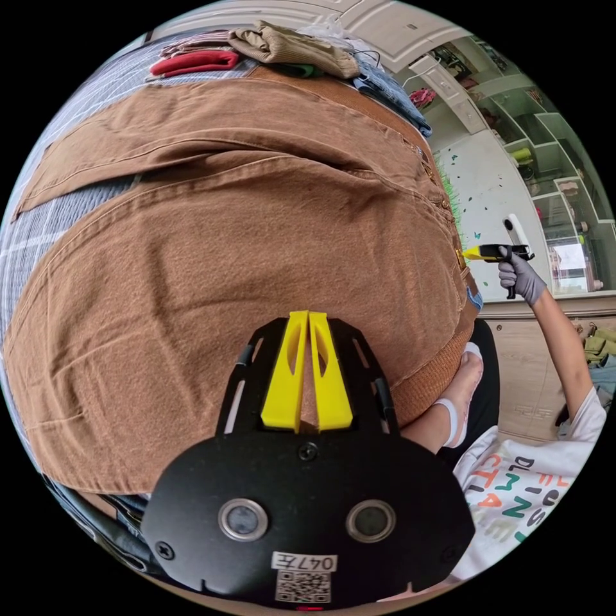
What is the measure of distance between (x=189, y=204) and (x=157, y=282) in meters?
0.152

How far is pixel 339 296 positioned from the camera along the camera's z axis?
0.364 metres

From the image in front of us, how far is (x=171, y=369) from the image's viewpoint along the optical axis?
227 mm

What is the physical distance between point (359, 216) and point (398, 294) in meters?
0.219

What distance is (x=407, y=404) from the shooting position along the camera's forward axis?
46.5 centimetres

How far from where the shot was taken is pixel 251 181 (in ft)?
0.922

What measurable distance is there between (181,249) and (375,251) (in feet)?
1.357

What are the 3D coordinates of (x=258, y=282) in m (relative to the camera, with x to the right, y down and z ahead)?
(-0.087, -0.052, 0.298)

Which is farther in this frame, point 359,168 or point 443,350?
point 443,350

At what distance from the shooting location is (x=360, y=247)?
399mm

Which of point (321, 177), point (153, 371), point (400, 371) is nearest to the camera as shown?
point (153, 371)

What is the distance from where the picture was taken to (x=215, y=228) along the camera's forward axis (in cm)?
27.1

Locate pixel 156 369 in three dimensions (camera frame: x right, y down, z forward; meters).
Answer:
(-0.241, 0.089, 0.215)

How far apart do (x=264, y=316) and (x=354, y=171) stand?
0.379 meters

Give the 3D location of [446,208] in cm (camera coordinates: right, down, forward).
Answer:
(63.1, -48.4, 60.5)

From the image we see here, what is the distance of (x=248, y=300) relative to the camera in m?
0.292

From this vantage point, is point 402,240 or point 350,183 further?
point 402,240

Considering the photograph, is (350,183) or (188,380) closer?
(188,380)

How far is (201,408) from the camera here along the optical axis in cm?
24.7

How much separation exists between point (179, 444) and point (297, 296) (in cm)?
35.0

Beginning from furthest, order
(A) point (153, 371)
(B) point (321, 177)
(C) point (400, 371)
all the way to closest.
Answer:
(C) point (400, 371) → (B) point (321, 177) → (A) point (153, 371)

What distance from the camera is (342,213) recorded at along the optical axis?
0.375 meters

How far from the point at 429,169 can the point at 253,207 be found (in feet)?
3.219
